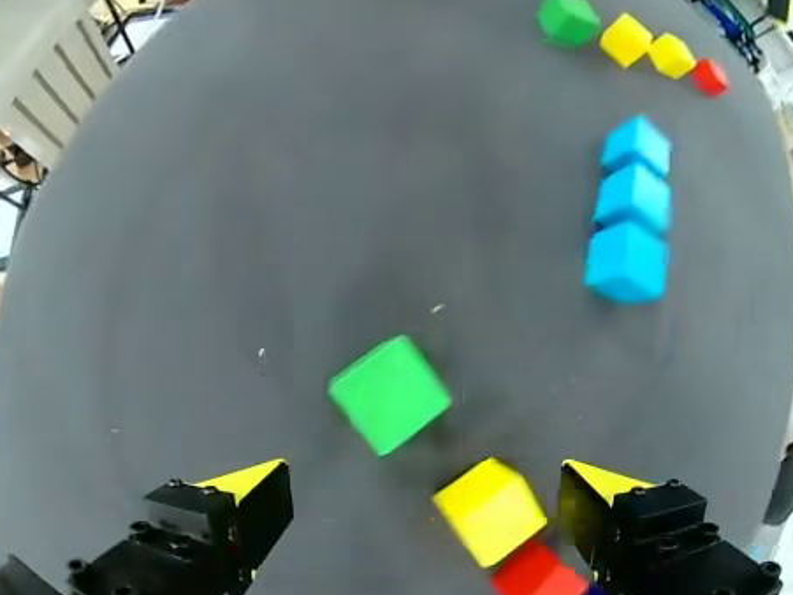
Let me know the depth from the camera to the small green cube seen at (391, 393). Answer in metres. Roughly 0.122 m from the viewpoint.
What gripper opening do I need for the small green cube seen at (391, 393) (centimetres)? 3.3 cm
